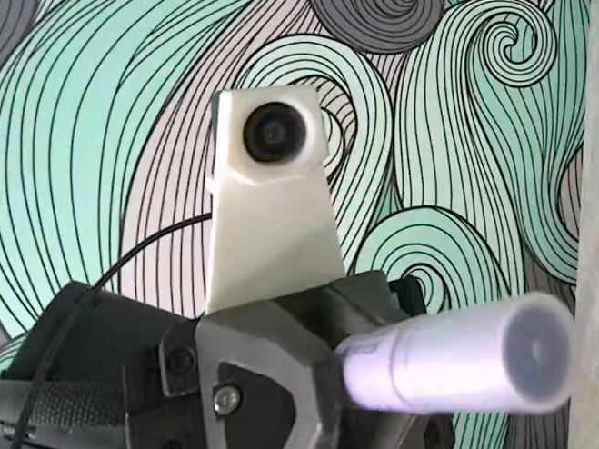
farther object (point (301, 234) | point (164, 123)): point (164, 123)
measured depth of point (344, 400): 16.5 centimetres
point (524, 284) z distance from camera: 69.2 centimetres
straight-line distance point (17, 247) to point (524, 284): 50.2 centimetres
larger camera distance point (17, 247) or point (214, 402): point (17, 247)
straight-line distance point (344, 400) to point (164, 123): 58.2 centimetres
